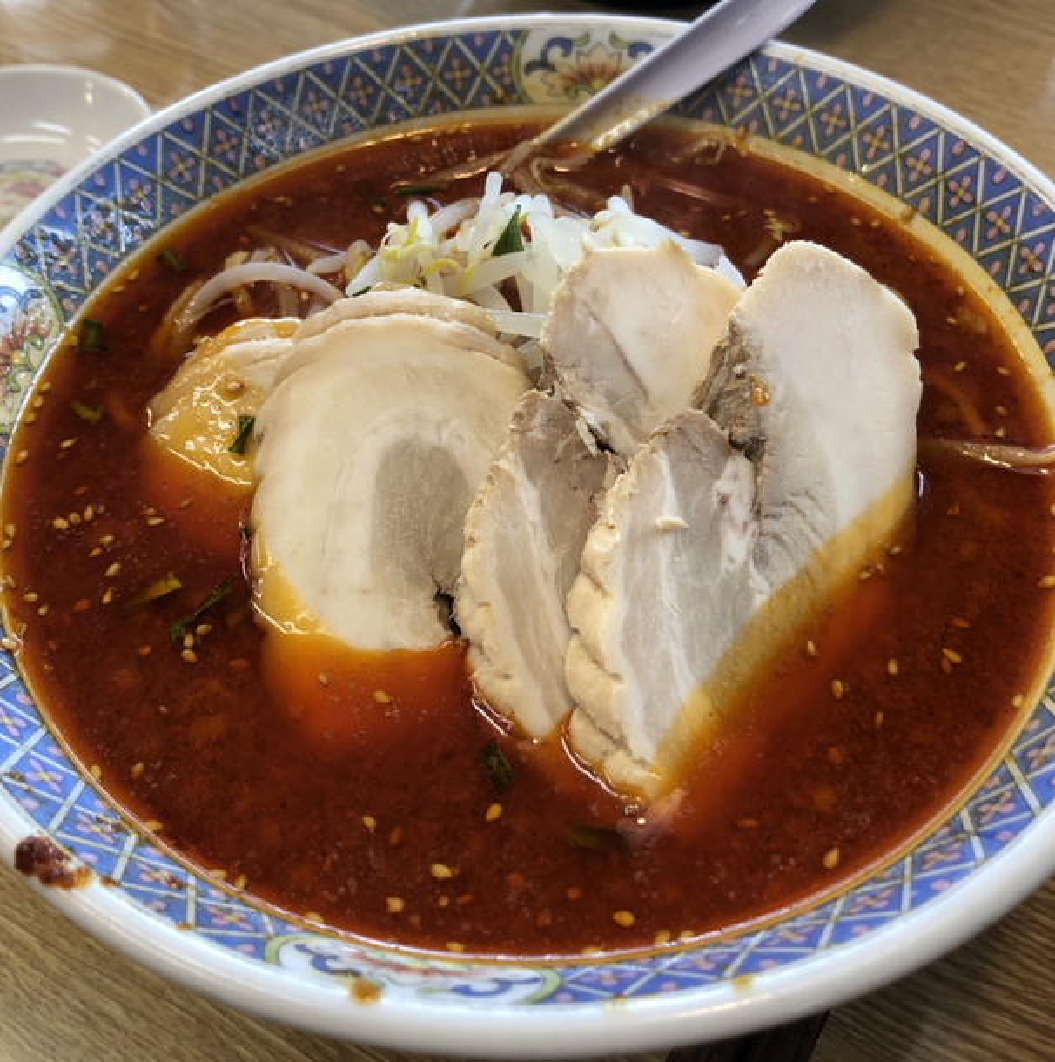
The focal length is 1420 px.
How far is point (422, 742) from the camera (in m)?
0.258
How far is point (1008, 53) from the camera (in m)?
0.382
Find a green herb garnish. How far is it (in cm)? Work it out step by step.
Pixel: (199, 611)
Endpoints: (169, 639), (230, 582)
Size in the image = √((230 - 169)² + (639 - 582)²) = 83 px
Actual size ≈ 1.6 cm
Distance from the camera = focal length × actual size / size in the image = 1420 × 1.6 / 83 = 27.4 cm
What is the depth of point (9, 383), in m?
0.303
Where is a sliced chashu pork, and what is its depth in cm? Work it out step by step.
Pixel: (792, 537)
Endpoints: (599, 766), (876, 286)
Size in the image = √((876 - 599)² + (766 - 286)²) = 554 px
Actual size ≈ 9.9 cm
Distance from the camera = focal length × actual size / size in the image = 1420 × 9.9 / 554 = 25.4 cm
